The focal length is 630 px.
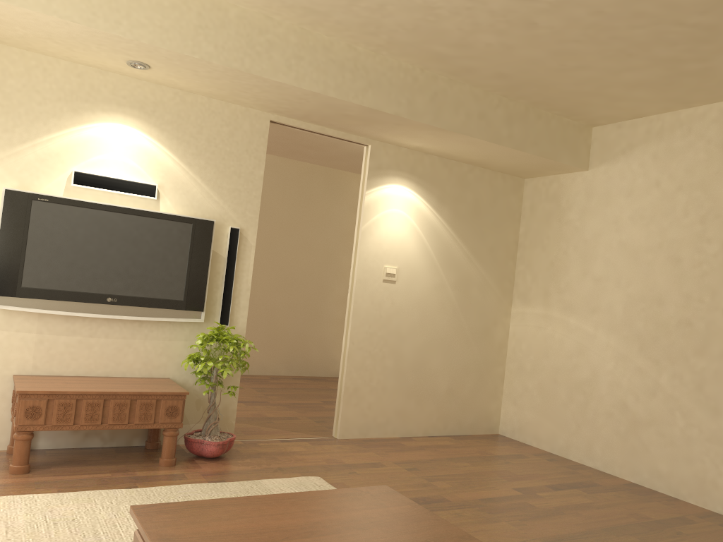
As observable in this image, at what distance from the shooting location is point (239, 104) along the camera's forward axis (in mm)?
4777

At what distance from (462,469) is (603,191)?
8.91 ft

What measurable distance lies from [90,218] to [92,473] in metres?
1.64

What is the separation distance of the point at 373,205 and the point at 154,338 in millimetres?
2136

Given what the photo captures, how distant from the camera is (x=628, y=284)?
5235mm

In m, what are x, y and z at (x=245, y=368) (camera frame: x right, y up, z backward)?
(-0.84, -0.71, -4.55)

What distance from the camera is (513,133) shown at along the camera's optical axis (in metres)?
5.23

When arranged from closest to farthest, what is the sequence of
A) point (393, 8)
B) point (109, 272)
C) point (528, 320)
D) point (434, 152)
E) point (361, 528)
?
1. point (361, 528)
2. point (393, 8)
3. point (109, 272)
4. point (434, 152)
5. point (528, 320)

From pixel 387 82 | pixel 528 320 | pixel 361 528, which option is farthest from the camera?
pixel 528 320

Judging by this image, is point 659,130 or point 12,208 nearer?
point 12,208

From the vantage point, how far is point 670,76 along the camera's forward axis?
4350mm

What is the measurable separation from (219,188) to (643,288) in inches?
137

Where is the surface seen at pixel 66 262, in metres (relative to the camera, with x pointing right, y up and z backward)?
(-1.94, 0.06, -4.12)

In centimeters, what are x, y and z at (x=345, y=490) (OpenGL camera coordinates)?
(-6, -89, -253)

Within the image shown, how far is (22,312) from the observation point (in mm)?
4103

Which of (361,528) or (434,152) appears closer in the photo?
(361,528)

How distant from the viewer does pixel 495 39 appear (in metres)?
4.06

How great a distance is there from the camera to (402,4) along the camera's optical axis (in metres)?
3.71

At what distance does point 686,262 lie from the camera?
4.82 m

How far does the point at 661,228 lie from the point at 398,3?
2850 mm

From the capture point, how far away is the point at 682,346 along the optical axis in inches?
188

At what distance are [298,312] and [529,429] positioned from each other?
3809 millimetres

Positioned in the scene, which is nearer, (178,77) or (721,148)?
(178,77)
